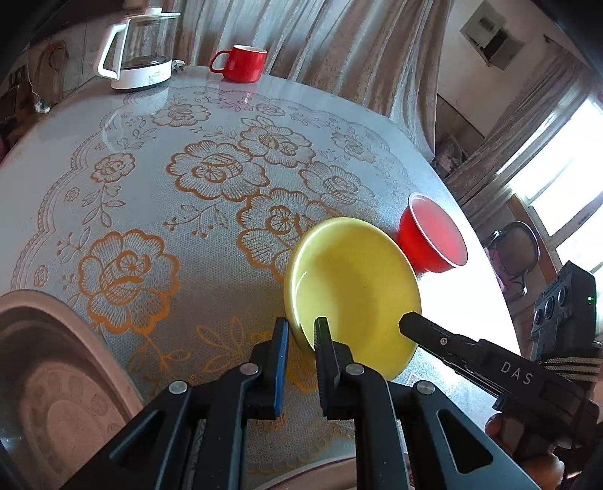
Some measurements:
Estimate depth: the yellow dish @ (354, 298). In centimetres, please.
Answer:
19
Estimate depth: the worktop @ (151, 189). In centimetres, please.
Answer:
18
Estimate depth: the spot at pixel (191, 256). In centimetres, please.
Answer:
17
